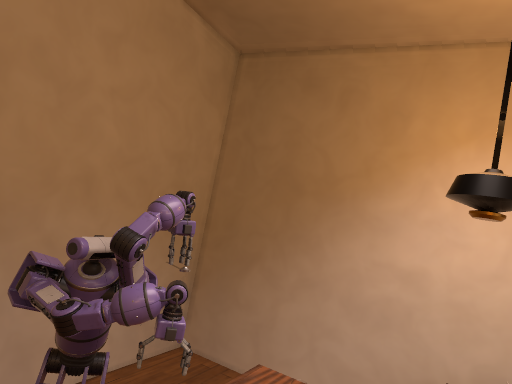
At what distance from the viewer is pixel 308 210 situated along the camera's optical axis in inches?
143.74

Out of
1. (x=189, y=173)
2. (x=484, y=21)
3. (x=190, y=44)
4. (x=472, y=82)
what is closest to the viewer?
(x=484, y=21)

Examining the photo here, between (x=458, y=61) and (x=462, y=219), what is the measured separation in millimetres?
1370

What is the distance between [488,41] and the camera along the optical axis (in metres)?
3.113

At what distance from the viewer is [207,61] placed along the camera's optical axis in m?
3.825

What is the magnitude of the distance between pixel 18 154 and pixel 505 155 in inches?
139.47

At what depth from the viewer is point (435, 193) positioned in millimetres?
3148

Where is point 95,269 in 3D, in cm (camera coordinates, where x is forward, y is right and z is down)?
(144.6, -62.6, 30.2)

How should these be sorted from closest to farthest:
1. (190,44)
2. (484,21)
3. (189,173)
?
(484,21) < (190,44) < (189,173)

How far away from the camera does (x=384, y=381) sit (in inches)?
122.95

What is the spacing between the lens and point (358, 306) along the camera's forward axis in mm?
3305

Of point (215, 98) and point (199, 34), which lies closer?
point (199, 34)

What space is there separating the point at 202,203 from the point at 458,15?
9.490ft

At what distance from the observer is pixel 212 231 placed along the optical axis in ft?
13.573

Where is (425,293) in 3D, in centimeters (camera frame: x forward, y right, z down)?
(307.5, 140.6, 84.2)

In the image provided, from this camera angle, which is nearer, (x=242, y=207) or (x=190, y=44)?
(x=190, y=44)

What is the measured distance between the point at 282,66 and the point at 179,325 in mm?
3407

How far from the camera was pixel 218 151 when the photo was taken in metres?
4.219

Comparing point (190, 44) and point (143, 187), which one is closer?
point (143, 187)

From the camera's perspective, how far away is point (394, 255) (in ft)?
10.590

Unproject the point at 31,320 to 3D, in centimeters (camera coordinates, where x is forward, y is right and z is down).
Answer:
(257.2, -155.8, 89.2)

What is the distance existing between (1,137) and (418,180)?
3122mm

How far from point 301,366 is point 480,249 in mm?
1868
